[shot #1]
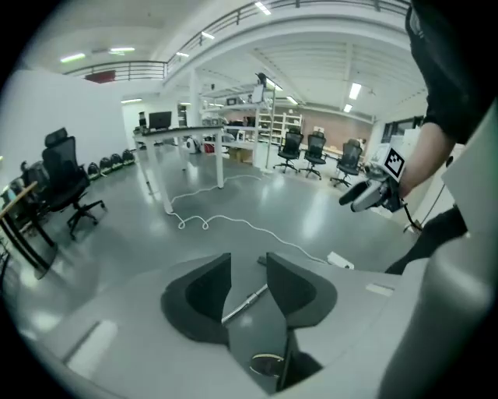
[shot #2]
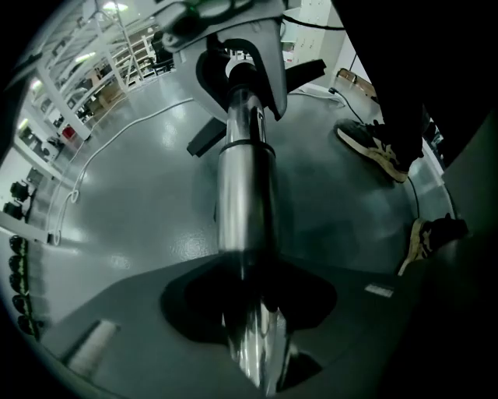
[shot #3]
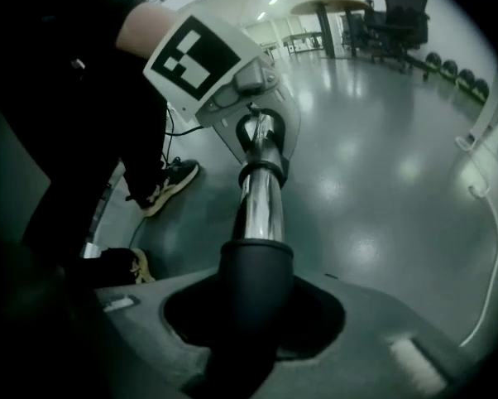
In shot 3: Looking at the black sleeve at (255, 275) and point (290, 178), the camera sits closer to the black sleeve at (255, 275).
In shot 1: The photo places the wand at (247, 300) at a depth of 0.53 m.
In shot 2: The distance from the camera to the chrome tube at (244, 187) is 0.10 m.
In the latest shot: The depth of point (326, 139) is 0.35 m.
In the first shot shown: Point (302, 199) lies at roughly 1.40 m from the camera.
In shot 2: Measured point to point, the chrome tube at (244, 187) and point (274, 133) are 0.25 m apart.
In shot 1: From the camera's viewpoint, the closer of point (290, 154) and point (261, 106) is point (261, 106).
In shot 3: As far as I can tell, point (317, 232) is 0.23 m from the camera.
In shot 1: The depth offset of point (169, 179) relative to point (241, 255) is 0.97 m.
